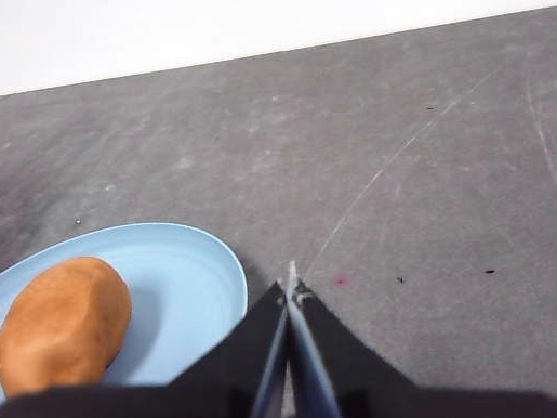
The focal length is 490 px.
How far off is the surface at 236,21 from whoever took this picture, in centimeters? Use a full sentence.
Measured from the camera, the surface at 236,21 is 74.5 cm away.

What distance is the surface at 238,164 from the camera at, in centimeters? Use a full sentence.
From the lens, the surface at 238,164 is about 46.9 cm away.

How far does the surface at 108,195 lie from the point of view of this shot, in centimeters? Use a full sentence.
The distance from the camera to the surface at 108,195 is 46.5 cm.

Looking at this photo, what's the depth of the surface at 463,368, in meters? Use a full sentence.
The z-distance from the camera to the surface at 463,368 is 0.245 m.

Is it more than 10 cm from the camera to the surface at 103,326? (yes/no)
Yes

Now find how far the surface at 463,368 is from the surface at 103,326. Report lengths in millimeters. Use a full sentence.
The straight-line distance between the surface at 103,326 and the surface at 463,368 is 187 mm.

